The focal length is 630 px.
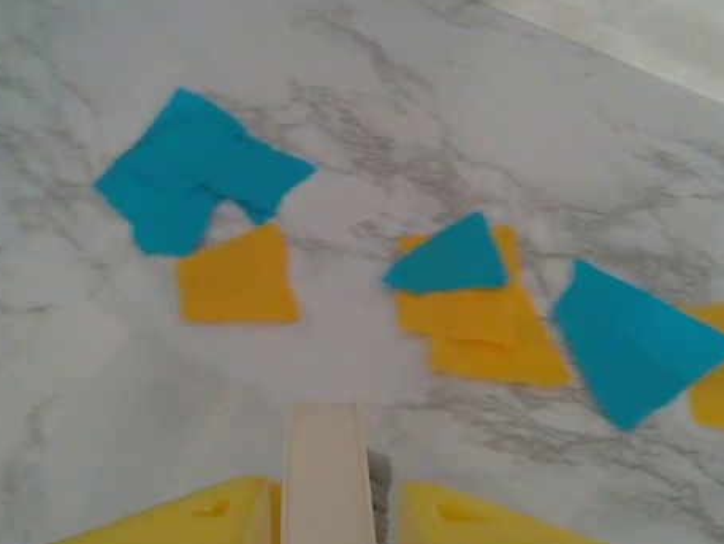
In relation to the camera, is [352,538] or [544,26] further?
[544,26]

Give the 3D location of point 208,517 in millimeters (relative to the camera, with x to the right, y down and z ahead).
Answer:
(-19, 30, 76)

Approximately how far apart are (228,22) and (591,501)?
0.313 m

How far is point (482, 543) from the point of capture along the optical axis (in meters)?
0.071

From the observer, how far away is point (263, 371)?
26.1 cm

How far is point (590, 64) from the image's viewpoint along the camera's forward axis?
39.1 centimetres

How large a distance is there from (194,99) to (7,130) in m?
0.094

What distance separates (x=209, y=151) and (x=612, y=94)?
242 mm

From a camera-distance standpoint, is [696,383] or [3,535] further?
[696,383]

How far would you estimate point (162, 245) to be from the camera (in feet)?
0.927

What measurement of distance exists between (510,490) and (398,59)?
24.5 cm

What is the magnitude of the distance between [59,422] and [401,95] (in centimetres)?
24.1

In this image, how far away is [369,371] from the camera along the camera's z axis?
0.883 ft

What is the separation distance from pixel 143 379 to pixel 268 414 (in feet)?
0.175

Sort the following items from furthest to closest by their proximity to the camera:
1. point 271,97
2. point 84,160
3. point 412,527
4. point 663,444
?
point 271,97 > point 84,160 > point 663,444 > point 412,527

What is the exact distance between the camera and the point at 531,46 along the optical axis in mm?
391

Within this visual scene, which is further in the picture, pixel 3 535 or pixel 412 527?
pixel 3 535

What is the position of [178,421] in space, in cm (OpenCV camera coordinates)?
(-7.3, 5.9, 24.6)

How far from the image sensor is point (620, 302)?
303 mm

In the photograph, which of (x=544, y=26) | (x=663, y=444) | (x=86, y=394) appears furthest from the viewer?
(x=544, y=26)

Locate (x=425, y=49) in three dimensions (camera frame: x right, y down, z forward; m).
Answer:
(0.038, -0.133, 0.375)

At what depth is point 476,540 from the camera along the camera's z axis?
0.071 meters

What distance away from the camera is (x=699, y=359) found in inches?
11.49
